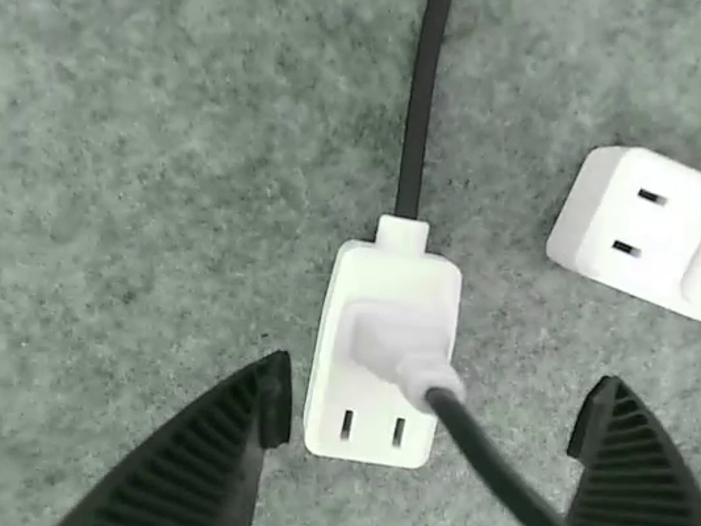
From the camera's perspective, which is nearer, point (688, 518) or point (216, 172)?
point (688, 518)

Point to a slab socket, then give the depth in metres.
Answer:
[409,272], 0.130 metres

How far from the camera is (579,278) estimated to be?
15.1 cm

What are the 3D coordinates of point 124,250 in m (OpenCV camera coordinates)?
(-0.055, -0.003, 0.144)

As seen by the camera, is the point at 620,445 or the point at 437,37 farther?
the point at 437,37

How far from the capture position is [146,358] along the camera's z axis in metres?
0.149

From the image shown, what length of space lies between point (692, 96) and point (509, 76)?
4.5cm

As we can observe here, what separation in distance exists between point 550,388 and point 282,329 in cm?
7.2

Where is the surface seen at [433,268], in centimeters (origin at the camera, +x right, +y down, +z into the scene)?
(1.8, 0.1, 13.0)

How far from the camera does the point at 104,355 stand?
148 millimetres

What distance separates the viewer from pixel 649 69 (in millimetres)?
142

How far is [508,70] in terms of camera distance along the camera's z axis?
14.1 cm

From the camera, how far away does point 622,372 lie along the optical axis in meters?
0.156

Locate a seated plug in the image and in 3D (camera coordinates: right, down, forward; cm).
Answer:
(395, 345), at (0.9, 1.6, 11.4)

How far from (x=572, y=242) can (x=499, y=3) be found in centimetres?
5.7

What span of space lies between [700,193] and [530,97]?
0.043 metres

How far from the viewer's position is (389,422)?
13.2 centimetres

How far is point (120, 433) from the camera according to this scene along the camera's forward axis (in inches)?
6.01
